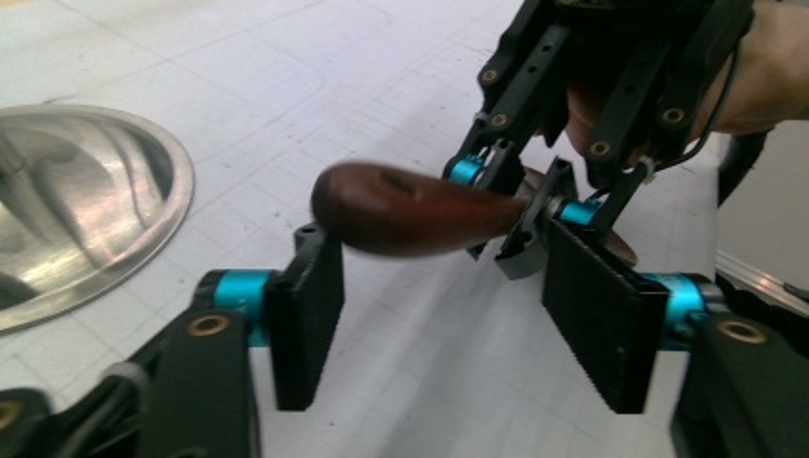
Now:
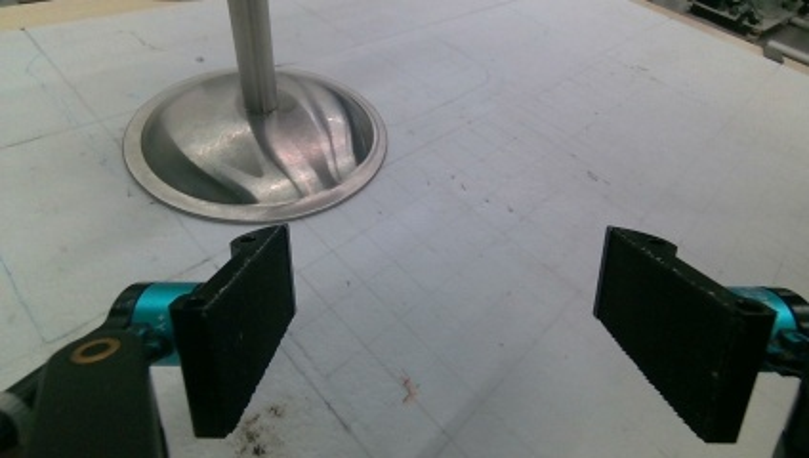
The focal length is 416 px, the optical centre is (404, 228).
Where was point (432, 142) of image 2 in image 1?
[252, 173]
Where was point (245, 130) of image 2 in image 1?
out of view
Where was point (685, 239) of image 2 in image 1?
hidden
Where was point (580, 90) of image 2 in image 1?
[425, 84]
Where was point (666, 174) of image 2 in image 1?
hidden
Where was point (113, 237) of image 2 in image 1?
out of view
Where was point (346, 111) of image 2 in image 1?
[139, 152]
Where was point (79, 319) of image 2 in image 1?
out of view
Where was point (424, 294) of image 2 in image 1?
hidden
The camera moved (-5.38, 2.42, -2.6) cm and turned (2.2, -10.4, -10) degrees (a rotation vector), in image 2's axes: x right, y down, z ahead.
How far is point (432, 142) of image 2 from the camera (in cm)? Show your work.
Same point in image 1: (252, 173)
Lens distortion: small
Corrected for the turn = (252, 173) rotated by (-2.2, 10.4, 10) degrees = (343, 173)
Disparity in x = 343 - 432 = -89 px
Pixels from centre = 343 - 404 = -61 px
Depth = (focal length × move right - pixels from centre × move ahead) / disparity = (416 × (-5.38) - (-61) × (-2.6)) / (-89) = (-2238.08 - 158.6) / (-89) = -2396.68 / (-89) = 26.9 cm
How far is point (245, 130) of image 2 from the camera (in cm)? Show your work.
Same point in image 1: out of view, so can't triangulate
Depth ≈ 24.1 cm
